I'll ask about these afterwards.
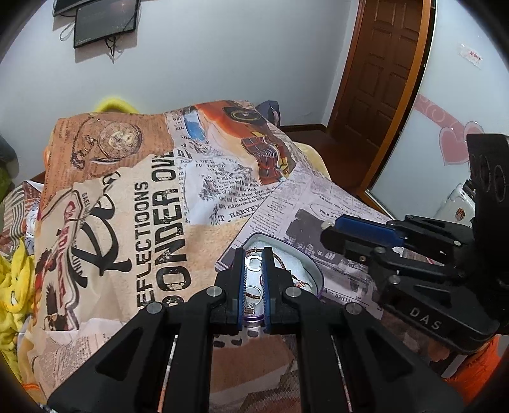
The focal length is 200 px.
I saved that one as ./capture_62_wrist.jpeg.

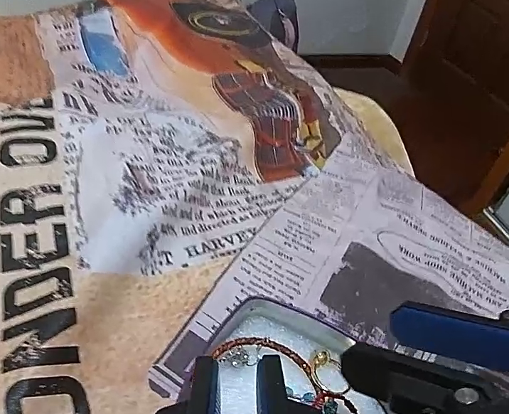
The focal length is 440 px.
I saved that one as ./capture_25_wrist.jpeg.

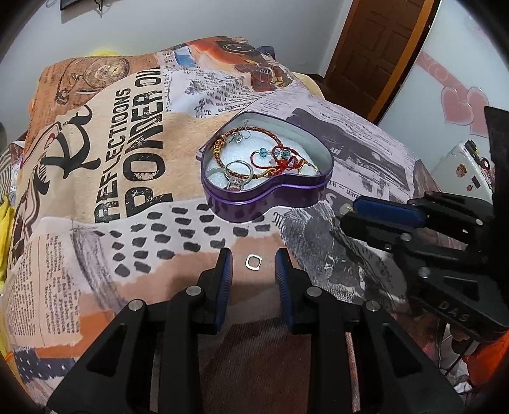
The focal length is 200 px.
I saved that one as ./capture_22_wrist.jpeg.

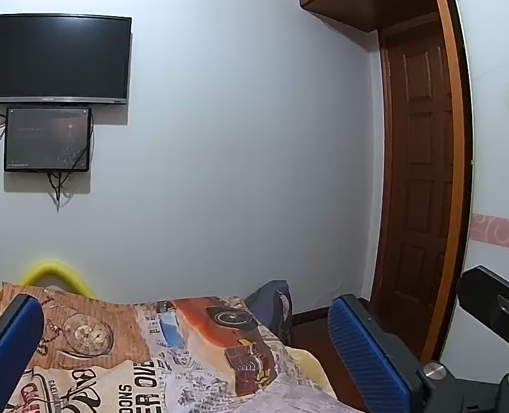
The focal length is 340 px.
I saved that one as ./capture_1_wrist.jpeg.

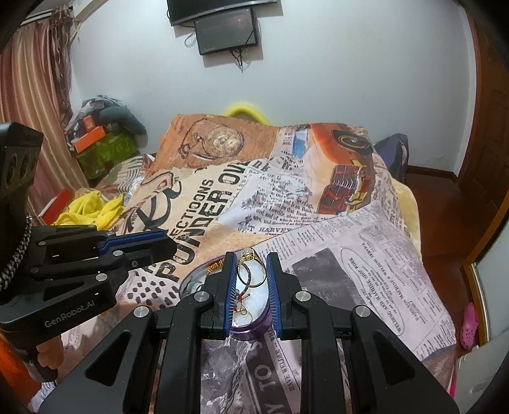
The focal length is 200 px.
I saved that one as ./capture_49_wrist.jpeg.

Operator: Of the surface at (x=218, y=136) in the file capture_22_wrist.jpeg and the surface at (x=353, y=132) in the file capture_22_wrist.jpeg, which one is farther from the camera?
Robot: The surface at (x=353, y=132) in the file capture_22_wrist.jpeg is further.
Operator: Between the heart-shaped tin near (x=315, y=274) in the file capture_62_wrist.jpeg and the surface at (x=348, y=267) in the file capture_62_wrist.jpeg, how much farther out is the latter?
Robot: 1.3 in farther.
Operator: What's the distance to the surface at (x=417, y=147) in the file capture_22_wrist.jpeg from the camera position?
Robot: The camera is 31.4 in from the surface at (x=417, y=147) in the file capture_22_wrist.jpeg.
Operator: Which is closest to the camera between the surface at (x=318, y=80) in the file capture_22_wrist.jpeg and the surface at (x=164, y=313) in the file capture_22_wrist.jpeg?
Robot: I'd say the surface at (x=164, y=313) in the file capture_22_wrist.jpeg.
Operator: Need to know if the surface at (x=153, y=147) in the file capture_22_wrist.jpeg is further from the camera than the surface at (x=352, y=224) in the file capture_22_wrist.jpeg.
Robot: yes
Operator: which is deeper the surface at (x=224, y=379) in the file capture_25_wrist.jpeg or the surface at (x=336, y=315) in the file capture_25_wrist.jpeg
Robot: The surface at (x=336, y=315) in the file capture_25_wrist.jpeg, by depth.
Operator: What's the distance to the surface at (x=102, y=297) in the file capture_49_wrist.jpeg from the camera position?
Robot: Maybe 2.8 in.
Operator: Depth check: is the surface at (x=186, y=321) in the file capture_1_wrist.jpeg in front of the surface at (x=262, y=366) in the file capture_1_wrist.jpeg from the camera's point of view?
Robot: no
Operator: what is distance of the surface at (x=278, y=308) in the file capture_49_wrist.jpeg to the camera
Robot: Around 2.8 in.
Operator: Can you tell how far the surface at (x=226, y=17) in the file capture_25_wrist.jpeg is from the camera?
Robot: The depth is 25.2 in.
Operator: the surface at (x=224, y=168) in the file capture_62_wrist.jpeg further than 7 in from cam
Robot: yes
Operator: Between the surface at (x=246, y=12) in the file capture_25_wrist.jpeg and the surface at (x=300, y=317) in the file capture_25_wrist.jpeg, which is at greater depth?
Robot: The surface at (x=246, y=12) in the file capture_25_wrist.jpeg, I'd say.
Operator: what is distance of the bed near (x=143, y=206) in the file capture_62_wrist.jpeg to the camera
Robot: The camera is 9.8 in from the bed near (x=143, y=206) in the file capture_62_wrist.jpeg.
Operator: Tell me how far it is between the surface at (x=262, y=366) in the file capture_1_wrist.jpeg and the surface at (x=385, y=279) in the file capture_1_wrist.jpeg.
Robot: About 71.9 in, straight-line.
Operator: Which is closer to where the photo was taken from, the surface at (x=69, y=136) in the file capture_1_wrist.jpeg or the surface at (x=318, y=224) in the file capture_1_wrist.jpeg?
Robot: It's the surface at (x=69, y=136) in the file capture_1_wrist.jpeg.
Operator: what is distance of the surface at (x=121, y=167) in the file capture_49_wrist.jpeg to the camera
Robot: Looks like 39.5 in.
